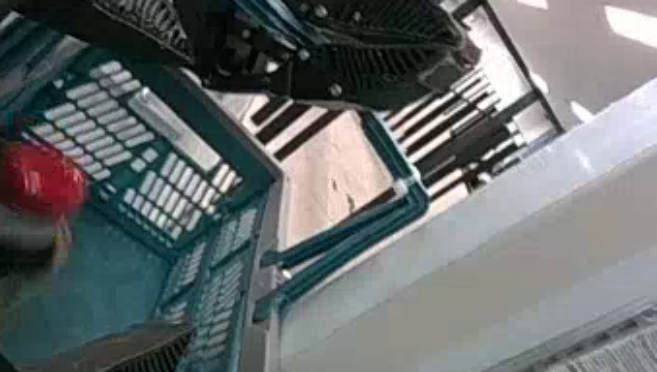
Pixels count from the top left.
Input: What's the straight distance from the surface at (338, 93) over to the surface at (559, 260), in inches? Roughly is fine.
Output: Estimated: 5 inches.
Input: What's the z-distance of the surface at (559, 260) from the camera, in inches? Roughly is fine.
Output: 8 inches, roughly.
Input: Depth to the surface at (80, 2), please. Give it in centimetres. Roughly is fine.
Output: I'd estimate 12 centimetres.
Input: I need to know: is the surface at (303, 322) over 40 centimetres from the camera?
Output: no
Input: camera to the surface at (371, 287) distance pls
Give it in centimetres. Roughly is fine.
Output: It's about 22 centimetres away.
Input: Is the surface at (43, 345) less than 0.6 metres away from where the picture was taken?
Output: yes
